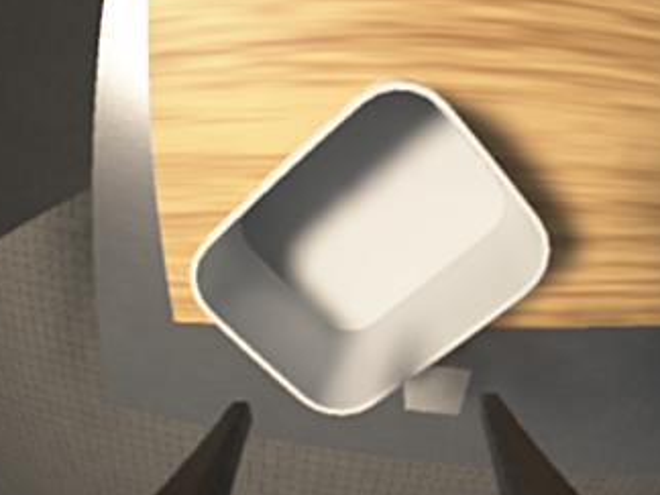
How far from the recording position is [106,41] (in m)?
0.287

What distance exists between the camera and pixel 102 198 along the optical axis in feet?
1.058

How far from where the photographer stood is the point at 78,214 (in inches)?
40.70

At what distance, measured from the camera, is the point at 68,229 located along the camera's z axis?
1.048 meters

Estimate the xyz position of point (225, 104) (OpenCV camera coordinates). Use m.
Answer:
(-0.062, -0.082, 0.293)

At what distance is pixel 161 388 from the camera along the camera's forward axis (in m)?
0.370

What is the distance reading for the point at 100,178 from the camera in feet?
1.042

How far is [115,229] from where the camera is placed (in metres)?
0.329

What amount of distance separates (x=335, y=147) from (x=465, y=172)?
0.075m

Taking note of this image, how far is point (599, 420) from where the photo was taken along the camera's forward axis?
1.133 feet

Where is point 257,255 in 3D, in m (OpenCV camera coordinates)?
(-0.044, 0.005, 0.321)
